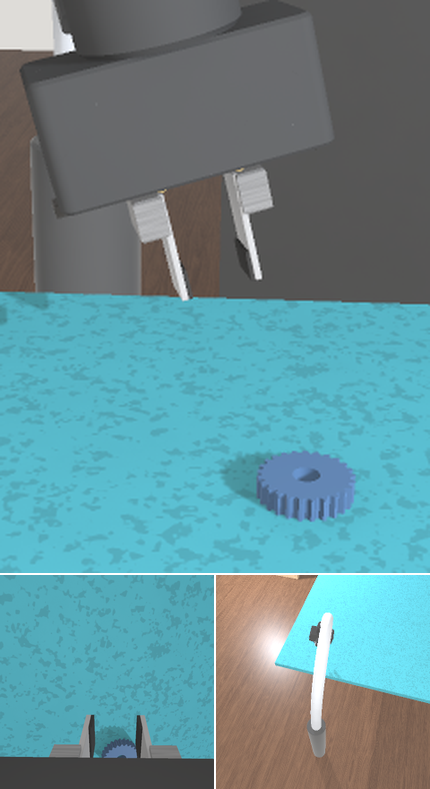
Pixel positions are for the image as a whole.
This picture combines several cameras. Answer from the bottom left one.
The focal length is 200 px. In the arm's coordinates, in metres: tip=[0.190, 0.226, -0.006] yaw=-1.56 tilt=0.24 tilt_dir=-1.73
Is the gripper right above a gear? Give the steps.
Gear: pixel (120, 749)
Going straight down, the gripper lands at: (100, 687)
Error right in the image ~ 0.018 m
Error up in the image ~ -0.069 m
Image right, in the arm's axes = (cos(yaw), sin(yaw)) = (cos(-1.56), sin(-1.56)) = (0.011, -1.000)
Image up, in the arm's axes = (-sin(yaw), cos(yaw)) = (1.000, 0.011)
Move = error right * image right + error up * image up = 0.018 * (0.011, -1.000) + (-0.069) * (1.000, 0.011) = (-0.069, -0.019) m
New position = tip + move = (0.190, 0.226) + (-0.069, -0.019) = (0.121, 0.207) m
Length of the move = sqrt((-0.069)**2 + (-0.019)**2) = 0.072 m
Lined up (within 0.02 m)? 0.072 >= 0.02, so no
